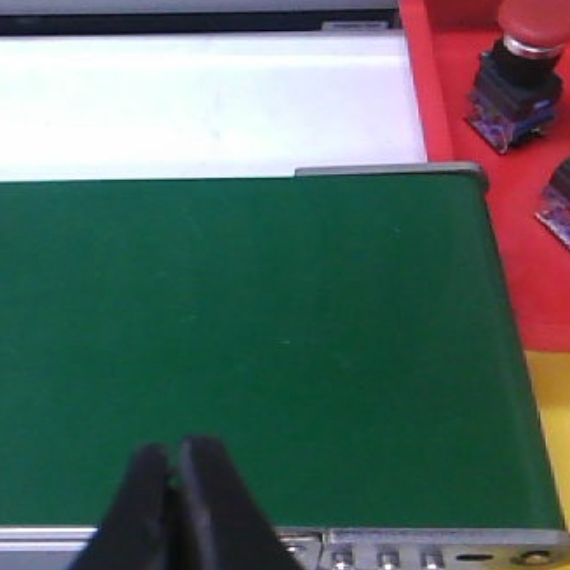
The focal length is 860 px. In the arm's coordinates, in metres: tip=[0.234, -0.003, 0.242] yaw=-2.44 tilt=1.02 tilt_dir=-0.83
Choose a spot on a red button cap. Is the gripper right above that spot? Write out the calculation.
Red button cap: at (539, 16)
Where the gripper would land: below the picture
Offset right in the picture ≈ 0.154 m
Offset up in the picture ≈ 0.284 m
Picture right, in the arm's axes = (cos(yaw), sin(yaw)) = (cos(-2.44), sin(-2.44)) = (-0.764, -0.645)
Picture up, in the arm's axes = (-sin(yaw), cos(yaw)) = (0.645, -0.764)
Move = offset right · picture right + offset up · picture up = 0.154 · (-0.764, -0.645) + 0.284 · (0.645, -0.764) = (0.066, -0.316) m
Target = tip + move = (0.234, -0.003) + (0.066, -0.316) = (0.300, -0.319) m
Distance to move = √(0.066² + (-0.316)²) = 0.323 m
Lined up (within 0.02 m)? 0.323 ≥ 0.02, so no
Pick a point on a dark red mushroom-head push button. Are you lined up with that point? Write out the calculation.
Dark red mushroom-head push button: at (516, 86)
Where the gripper would land: below the picture
Offset right in the picture ≈ 0.150 m
Offset up in the picture ≈ 0.279 m
Picture right, in the arm's axes = (cos(yaw), sin(yaw)) = (cos(-2.44), sin(-2.44)) = (-0.764, -0.645)
Picture up, in the arm's axes = (-sin(yaw), cos(yaw)) = (0.645, -0.764)
Move = offset right · picture right + offset up · picture up = 0.150 · (-0.764, -0.645) + 0.279 · (0.645, -0.764) = (0.065, -0.310) m
Target = tip + move = (0.234, -0.003) + (0.065, -0.310) = (0.299, -0.313) m
Distance to move = √(0.065² + (-0.310)²) = 0.317 m
Lined up (within 0.02 m)? 0.317 ≥ 0.02, so no
